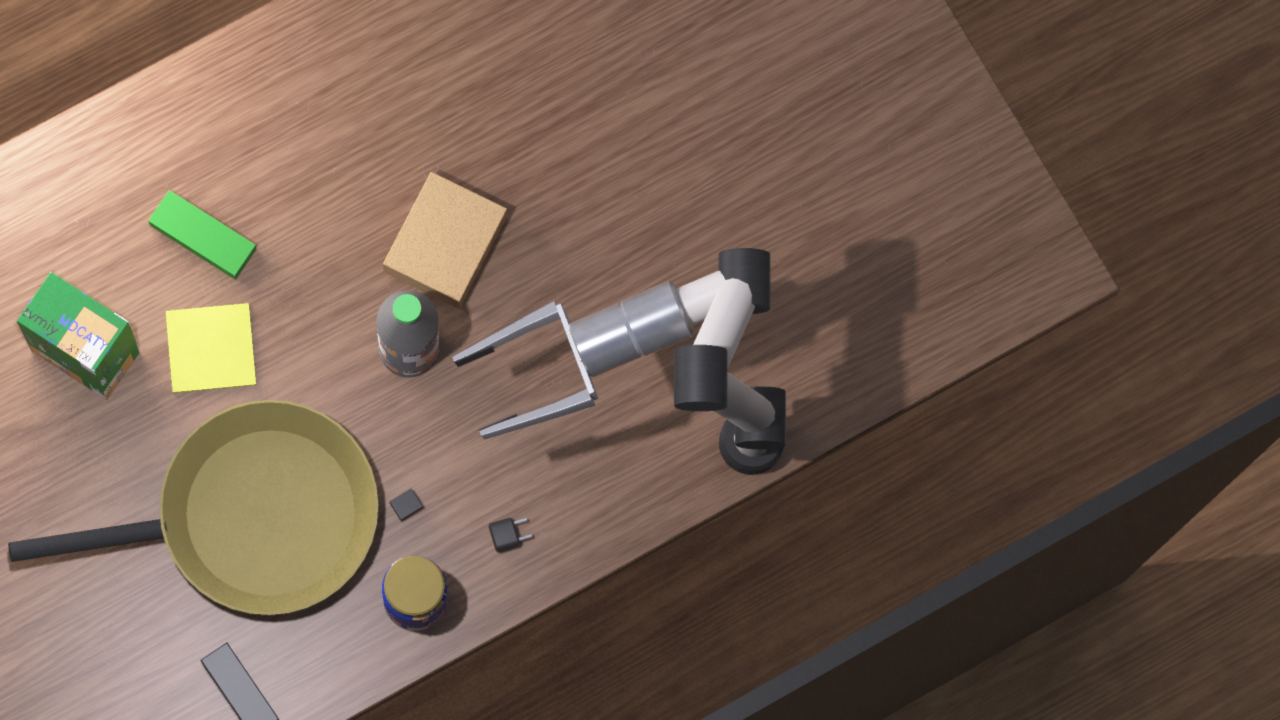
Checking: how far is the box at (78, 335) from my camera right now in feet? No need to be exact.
14 feet
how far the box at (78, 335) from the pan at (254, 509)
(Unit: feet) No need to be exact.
1 foot
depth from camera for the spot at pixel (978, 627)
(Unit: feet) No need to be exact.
15 feet
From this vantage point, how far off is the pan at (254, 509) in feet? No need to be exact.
15 feet
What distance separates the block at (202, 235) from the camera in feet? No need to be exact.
15 feet
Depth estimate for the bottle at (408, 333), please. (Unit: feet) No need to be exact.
14 feet
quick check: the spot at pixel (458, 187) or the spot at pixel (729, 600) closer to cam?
the spot at pixel (458, 187)
